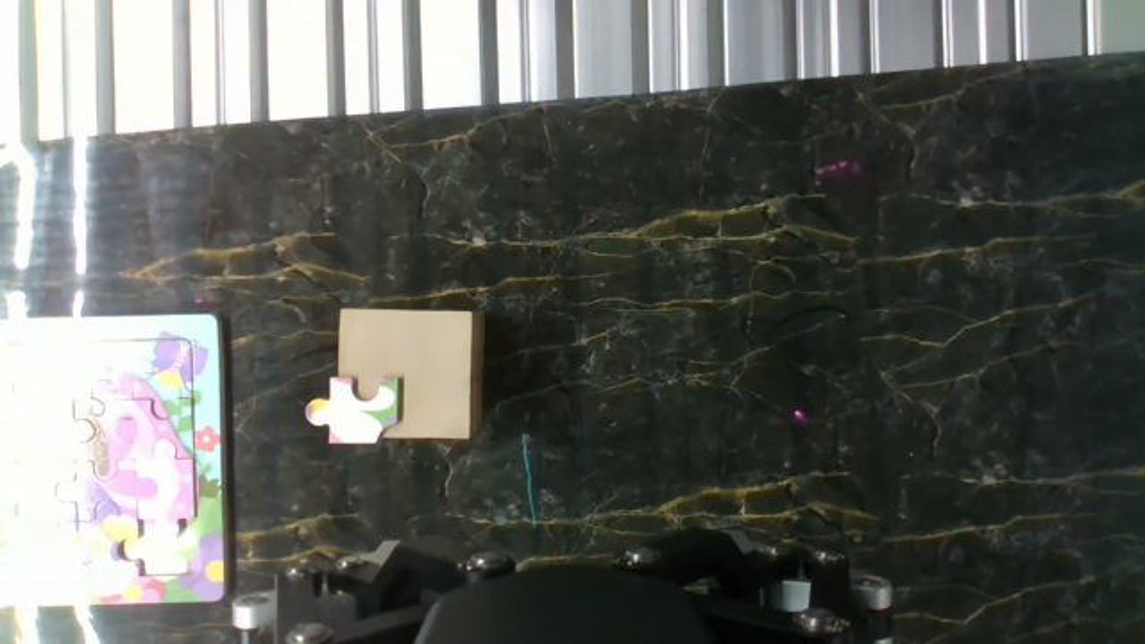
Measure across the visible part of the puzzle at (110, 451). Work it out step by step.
Real size ≈ 14.5 cm
Opposite edges: (108, 318), (113, 601)
Apparent size = √((113 - 108)² + (601 - 318)²) = 283 px
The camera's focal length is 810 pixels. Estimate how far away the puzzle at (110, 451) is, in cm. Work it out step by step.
Distance from the camera = focal length × real size / apparent size = 810 × 14.5 / 283 = 41.5 cm
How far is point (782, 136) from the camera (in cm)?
42.4
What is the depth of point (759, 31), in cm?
42.6
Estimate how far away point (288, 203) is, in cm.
42.0
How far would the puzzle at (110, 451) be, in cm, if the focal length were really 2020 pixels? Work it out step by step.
Distance from the camera = focal length × real size / apparent size = 2020 × 14.5 / 283 = 103.5 cm
